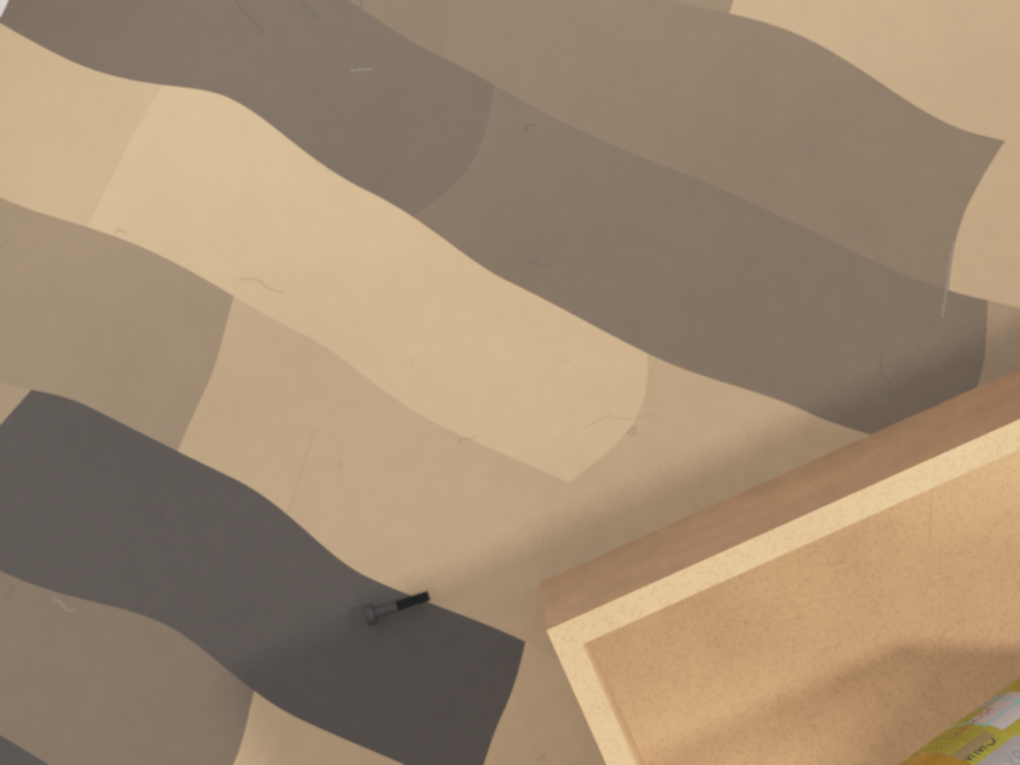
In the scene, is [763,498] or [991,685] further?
[991,685]

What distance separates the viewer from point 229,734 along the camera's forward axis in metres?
0.64

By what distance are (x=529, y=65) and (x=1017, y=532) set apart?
0.746 feet

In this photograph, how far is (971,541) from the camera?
635 mm

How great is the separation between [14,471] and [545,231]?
197mm

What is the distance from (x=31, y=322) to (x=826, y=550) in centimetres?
27.8

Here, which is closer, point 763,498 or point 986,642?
point 763,498

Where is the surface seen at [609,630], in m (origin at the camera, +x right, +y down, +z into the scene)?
(0.027, 0.068, 0.518)

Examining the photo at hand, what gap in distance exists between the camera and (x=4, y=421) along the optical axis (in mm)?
639

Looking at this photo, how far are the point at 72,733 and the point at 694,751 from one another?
0.689 ft

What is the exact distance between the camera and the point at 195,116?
0.64 meters

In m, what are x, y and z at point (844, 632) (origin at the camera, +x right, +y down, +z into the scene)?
(0.112, 0.084, 0.636)

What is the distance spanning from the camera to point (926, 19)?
63.8 cm

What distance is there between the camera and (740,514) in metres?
0.58

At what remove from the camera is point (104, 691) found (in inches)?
25.15

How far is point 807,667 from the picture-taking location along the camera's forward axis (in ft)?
2.08

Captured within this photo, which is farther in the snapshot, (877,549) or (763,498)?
(877,549)
